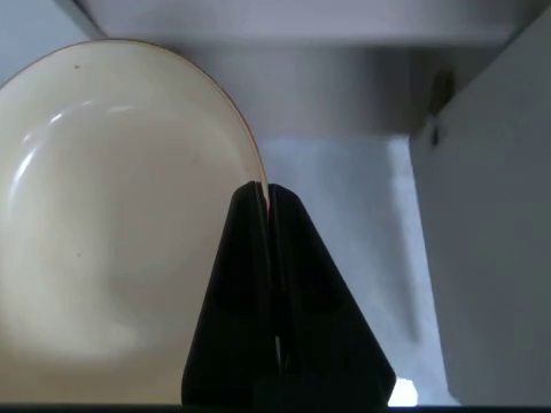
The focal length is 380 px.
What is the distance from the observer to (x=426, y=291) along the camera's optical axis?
2.295 feet

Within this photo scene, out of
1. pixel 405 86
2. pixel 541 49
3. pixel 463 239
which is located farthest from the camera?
pixel 405 86

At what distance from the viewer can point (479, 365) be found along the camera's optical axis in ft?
1.472

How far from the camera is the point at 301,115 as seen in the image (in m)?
0.670

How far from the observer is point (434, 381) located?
0.688 m

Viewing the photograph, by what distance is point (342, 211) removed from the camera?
73.5 cm

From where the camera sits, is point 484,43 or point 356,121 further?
point 356,121

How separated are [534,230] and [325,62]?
17.54 inches

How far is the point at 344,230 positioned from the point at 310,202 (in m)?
0.083

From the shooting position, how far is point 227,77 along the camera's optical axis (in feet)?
2.215

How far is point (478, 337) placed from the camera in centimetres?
44.7

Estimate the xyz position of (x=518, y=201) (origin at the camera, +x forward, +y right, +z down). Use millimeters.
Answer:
(359, 217, -5)

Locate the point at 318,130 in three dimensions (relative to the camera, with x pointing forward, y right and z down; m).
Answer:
(0.662, 0.073, -0.133)

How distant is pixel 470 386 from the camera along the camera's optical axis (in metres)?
0.476

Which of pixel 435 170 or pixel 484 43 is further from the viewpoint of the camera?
pixel 435 170

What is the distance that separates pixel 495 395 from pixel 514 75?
0.325 m

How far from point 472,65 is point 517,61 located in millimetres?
82
